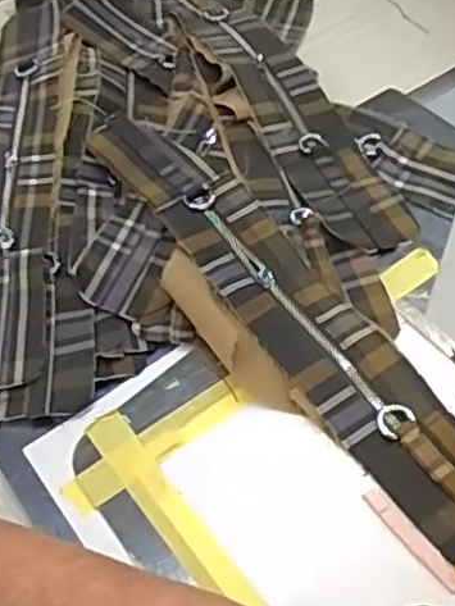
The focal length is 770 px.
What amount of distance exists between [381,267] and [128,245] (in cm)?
18.1

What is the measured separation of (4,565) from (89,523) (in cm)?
8.2

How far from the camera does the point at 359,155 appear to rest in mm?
621

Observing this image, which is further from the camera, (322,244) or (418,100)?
(418,100)

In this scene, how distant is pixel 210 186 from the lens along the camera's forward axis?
57.8cm

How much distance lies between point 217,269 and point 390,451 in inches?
6.78

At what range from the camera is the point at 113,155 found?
590mm

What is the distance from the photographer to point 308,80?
2.201ft

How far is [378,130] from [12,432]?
372 millimetres

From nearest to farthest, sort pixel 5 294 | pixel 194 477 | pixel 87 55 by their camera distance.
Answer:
pixel 194 477, pixel 5 294, pixel 87 55

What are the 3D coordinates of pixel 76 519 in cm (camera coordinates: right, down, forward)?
(-8.7, 12.5, 44.4)

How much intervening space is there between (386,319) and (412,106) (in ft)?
0.802

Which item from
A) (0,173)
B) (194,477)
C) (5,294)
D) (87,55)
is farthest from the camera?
(87,55)

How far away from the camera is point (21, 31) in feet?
2.385

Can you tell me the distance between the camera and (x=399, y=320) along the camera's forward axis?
0.527 metres

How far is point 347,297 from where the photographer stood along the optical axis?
0.535 m

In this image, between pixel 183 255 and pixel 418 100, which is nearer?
pixel 183 255

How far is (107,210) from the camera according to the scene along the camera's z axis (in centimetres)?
57.3

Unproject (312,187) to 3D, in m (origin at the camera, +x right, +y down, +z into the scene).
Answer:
(0.065, -0.089, 0.599)

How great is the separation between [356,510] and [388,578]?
4.1 centimetres

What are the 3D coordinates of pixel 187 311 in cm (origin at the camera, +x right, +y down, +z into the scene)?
(-2.7, 0.6, 52.4)

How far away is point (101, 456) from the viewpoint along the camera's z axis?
1.526ft

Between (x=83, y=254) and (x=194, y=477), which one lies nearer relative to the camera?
(x=194, y=477)
